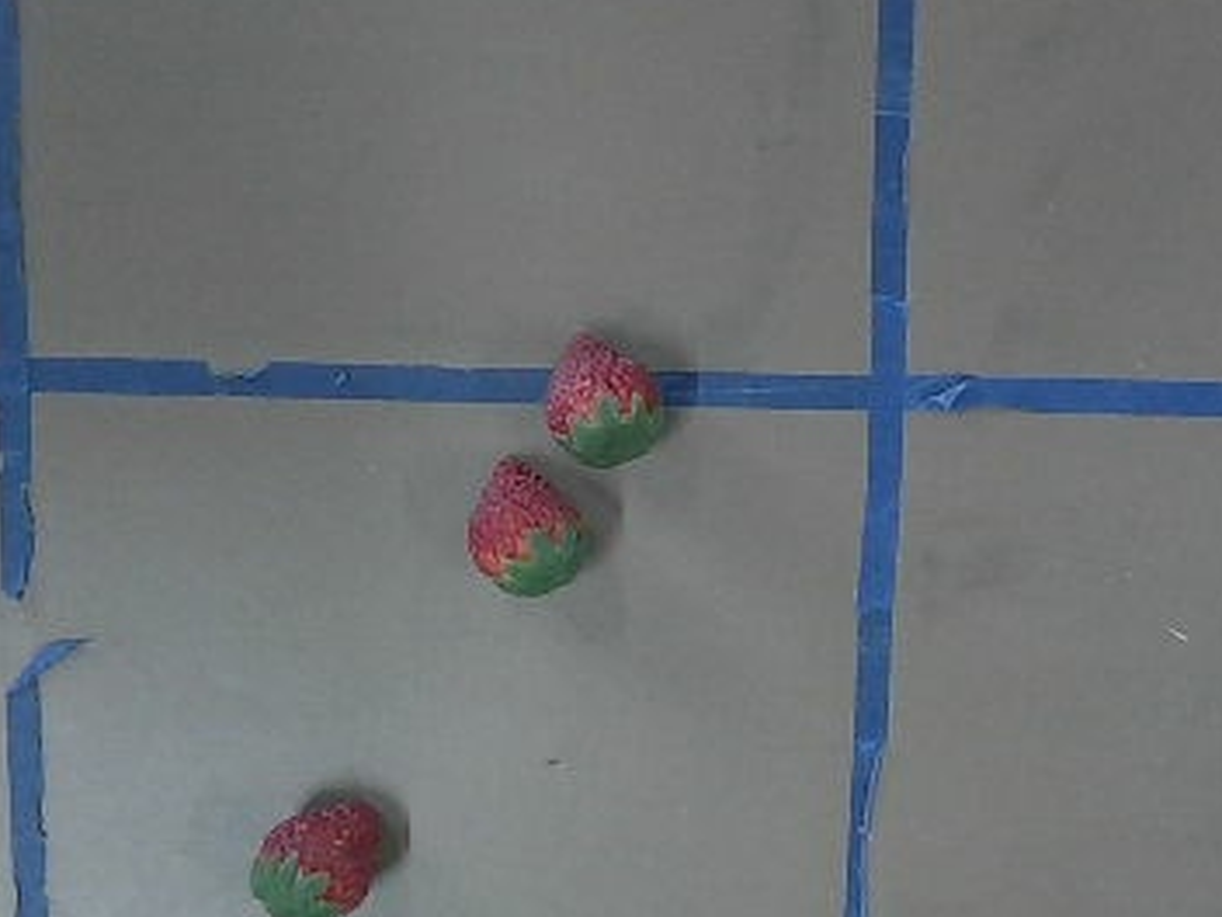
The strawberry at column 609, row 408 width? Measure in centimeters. 3.2 cm.
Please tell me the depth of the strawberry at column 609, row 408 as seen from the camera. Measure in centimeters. 42.2 cm.
